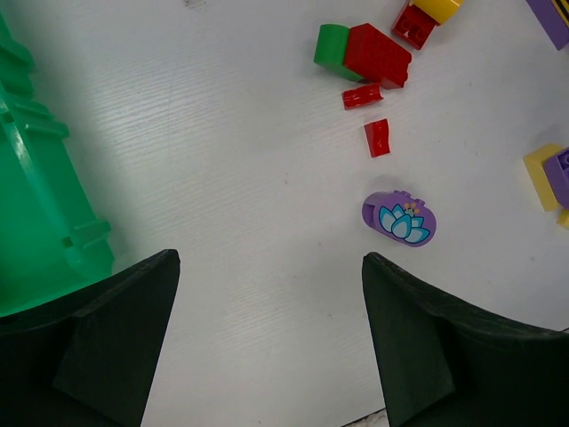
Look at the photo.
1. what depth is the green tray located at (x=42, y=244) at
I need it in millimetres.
303 mm
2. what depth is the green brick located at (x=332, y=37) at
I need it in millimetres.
286 mm
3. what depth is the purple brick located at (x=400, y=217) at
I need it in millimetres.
309 mm
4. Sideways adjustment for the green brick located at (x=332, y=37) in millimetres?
47 mm to the right
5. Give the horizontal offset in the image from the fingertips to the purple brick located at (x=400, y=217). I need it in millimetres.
111 mm to the right
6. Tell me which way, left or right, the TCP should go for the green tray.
left
